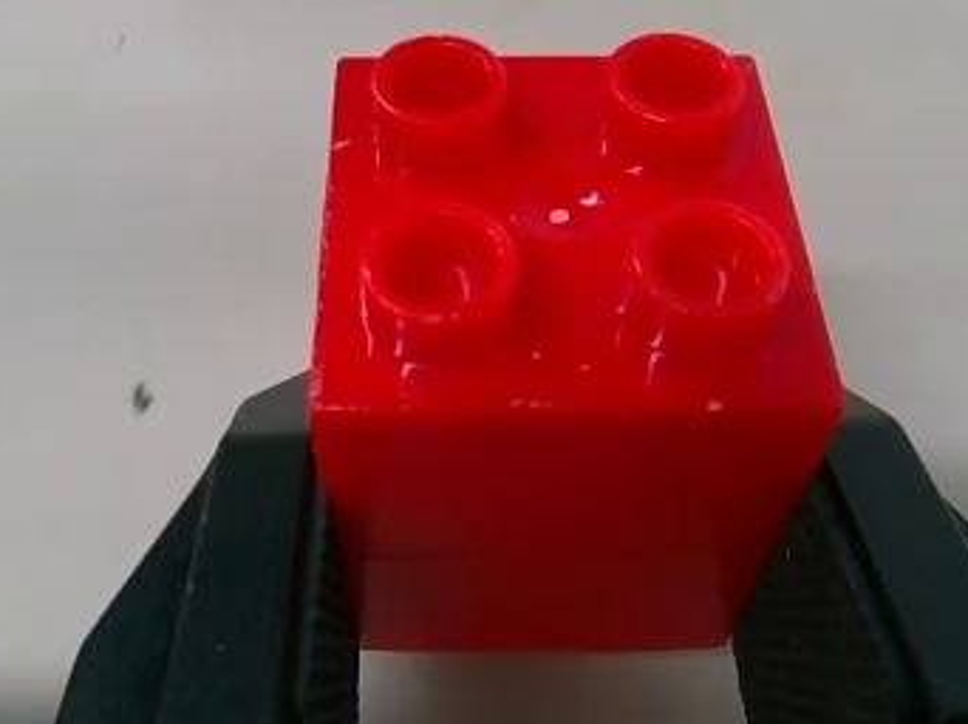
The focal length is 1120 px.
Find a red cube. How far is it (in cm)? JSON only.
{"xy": [581, 383], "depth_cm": 6.7}
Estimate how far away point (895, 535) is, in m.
0.07
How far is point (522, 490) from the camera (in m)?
0.07
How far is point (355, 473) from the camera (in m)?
0.07
